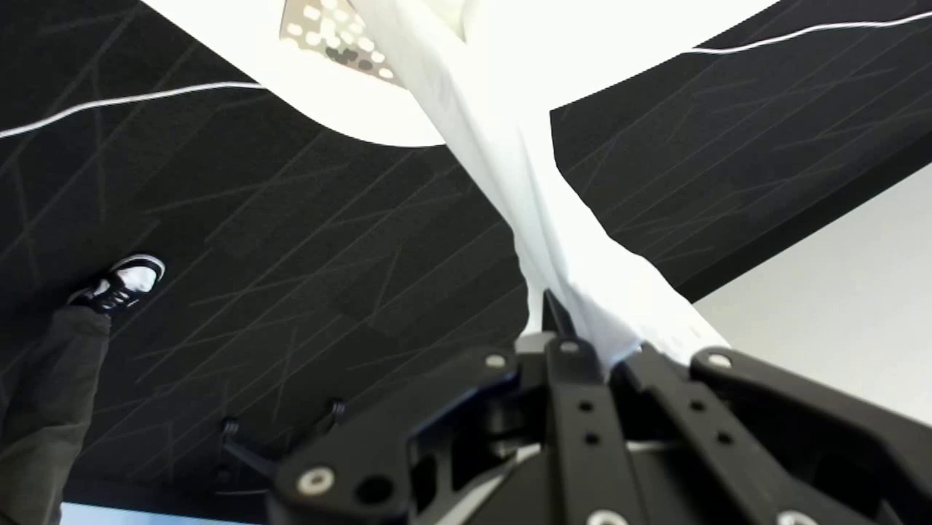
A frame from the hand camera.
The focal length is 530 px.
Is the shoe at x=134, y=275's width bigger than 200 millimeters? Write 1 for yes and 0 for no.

0

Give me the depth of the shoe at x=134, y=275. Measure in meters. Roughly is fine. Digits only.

1.40

